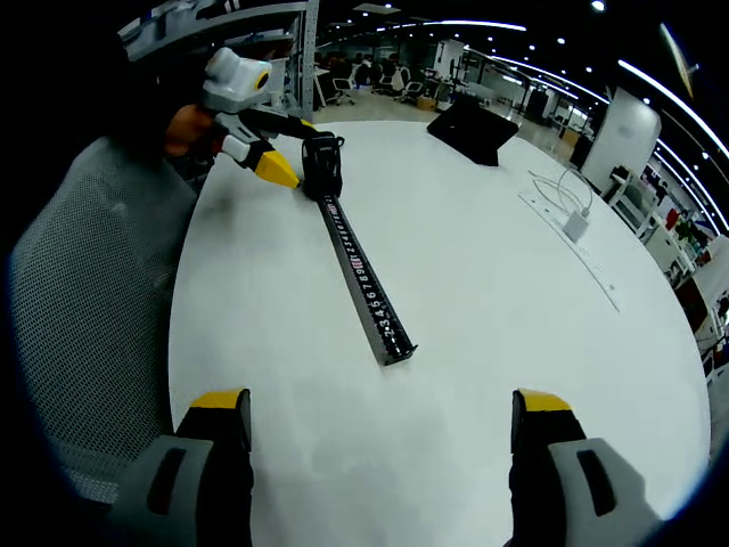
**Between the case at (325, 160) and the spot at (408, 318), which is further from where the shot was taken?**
The case at (325, 160) is further.

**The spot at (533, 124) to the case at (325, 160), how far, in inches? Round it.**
The distance is about 250 in.

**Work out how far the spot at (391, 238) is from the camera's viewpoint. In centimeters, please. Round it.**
I'd estimate 28 cm.

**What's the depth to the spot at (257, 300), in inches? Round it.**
It's roughly 8 in from the lens.

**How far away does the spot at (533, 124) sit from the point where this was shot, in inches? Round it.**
Approximately 154 in.

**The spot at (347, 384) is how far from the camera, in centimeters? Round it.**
17 cm from the camera.

